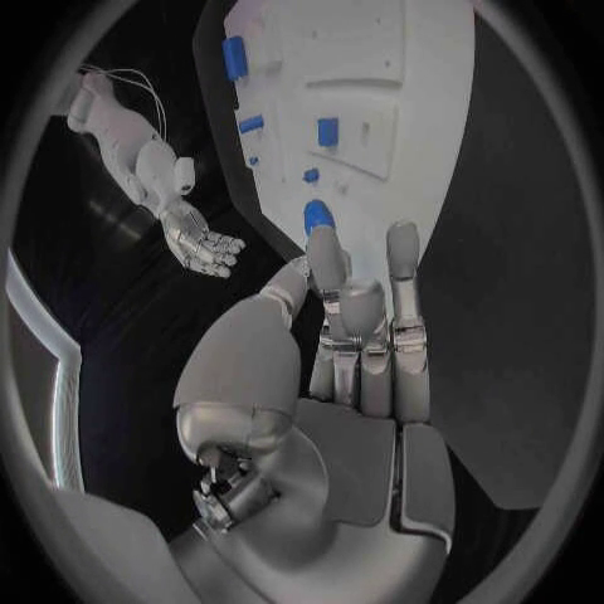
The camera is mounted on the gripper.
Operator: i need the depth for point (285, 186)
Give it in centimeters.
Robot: The camera is 26 centimeters from point (285, 186).
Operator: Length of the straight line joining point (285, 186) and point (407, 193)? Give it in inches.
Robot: About 8 inches apart.
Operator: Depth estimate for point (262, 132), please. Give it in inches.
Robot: The depth is 9 inches.
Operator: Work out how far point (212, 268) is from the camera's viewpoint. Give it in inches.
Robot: Point (212, 268) sits about 12 inches away.
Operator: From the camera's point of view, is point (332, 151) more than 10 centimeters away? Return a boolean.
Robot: true
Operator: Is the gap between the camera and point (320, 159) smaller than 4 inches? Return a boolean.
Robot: false
